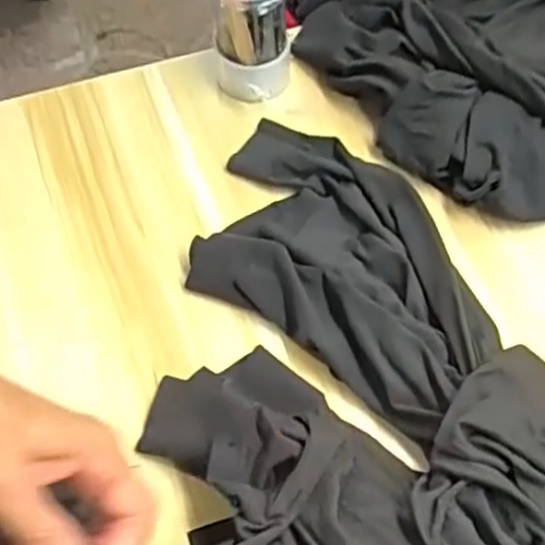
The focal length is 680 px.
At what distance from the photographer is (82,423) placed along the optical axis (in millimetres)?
329

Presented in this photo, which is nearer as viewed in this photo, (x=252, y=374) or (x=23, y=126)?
(x=252, y=374)

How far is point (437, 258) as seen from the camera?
0.642 metres

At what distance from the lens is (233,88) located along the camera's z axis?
0.777 m

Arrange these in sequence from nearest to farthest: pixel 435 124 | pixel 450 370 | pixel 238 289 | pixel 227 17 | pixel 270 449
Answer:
pixel 270 449 < pixel 450 370 < pixel 238 289 < pixel 435 124 < pixel 227 17

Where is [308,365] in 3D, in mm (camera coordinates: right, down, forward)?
(34, 88, 620)

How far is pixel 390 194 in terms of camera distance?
706 mm

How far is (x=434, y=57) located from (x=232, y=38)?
0.739 ft

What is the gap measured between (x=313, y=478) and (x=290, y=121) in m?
0.446

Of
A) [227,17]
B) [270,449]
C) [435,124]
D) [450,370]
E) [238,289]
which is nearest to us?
[270,449]

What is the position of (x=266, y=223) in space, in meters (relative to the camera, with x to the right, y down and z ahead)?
(-0.005, -0.043, 0.677)

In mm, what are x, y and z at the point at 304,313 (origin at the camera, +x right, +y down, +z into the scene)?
(29, 38, 590)

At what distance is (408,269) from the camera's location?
0.633 meters

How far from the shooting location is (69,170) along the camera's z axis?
741 millimetres

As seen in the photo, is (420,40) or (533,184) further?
(420,40)

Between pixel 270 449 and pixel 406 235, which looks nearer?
pixel 270 449

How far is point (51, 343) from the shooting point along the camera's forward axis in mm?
706

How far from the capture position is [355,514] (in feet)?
1.622

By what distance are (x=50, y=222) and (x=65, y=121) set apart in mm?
107

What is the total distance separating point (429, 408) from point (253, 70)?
41.7cm

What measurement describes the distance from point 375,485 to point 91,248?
1.277ft

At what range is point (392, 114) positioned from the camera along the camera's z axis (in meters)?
0.723

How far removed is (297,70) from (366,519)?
1.706 feet
